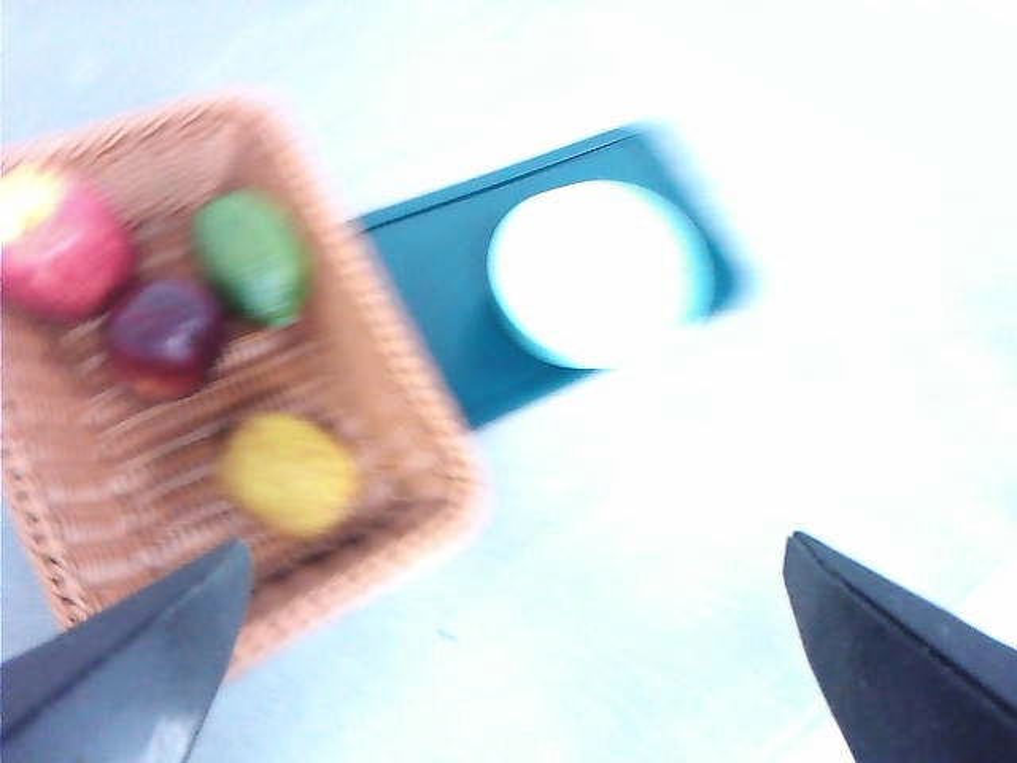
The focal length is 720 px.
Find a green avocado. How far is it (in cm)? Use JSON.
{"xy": [251, 255], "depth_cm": 37.9}
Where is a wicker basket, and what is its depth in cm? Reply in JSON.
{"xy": [115, 501], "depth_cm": 37.1}
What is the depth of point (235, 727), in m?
0.36
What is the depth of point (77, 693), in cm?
8.1
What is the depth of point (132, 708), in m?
0.09
